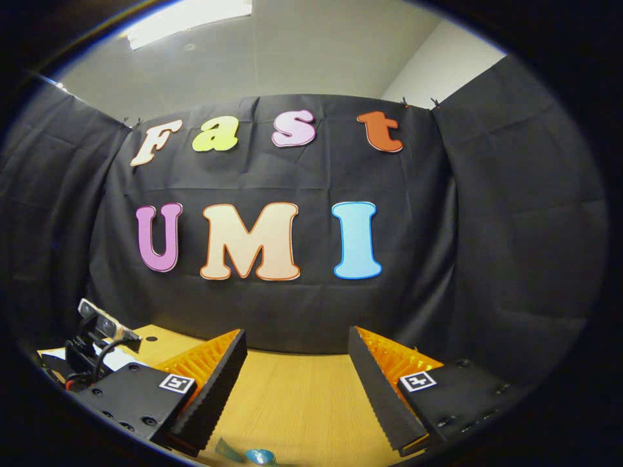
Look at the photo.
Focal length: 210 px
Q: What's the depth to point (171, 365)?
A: Around 0.074m.
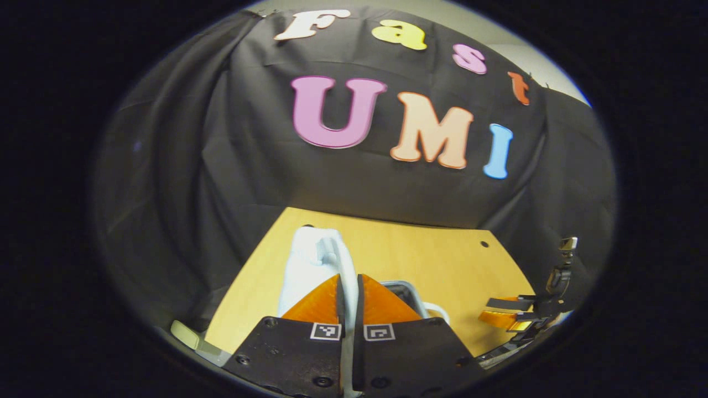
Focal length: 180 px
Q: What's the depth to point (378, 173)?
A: Around 0.624m.
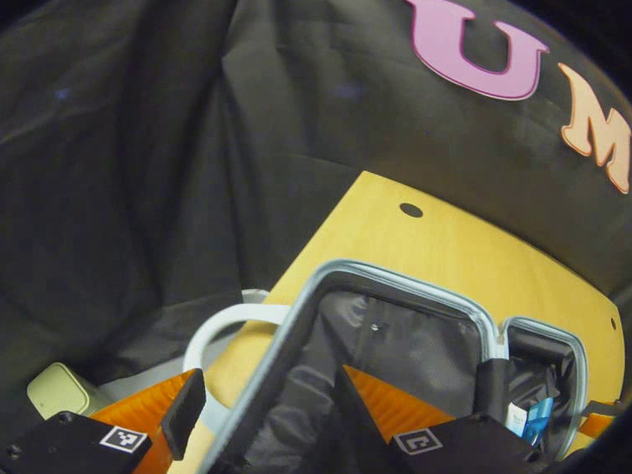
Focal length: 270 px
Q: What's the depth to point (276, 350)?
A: Around 0.182m.
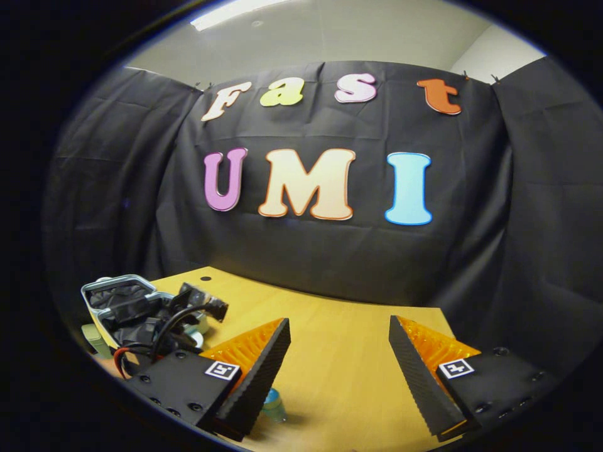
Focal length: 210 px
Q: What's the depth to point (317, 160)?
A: Around 0.768m.
